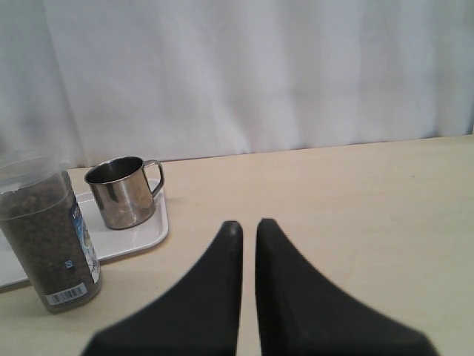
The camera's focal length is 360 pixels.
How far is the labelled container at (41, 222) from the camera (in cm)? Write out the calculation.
Physical size ≈ 18.5 cm
Edge pixels: (17, 151), (71, 308)
Size in the image = √((71 − 17)² + (308 − 151)²) = 166 px
Distance from the camera = focal length × physical size ÷ size in the image = 360 × 18.5 ÷ 166 = 40.1 cm
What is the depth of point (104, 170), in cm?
58.4
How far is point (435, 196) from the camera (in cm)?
54.0
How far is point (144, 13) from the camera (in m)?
0.66
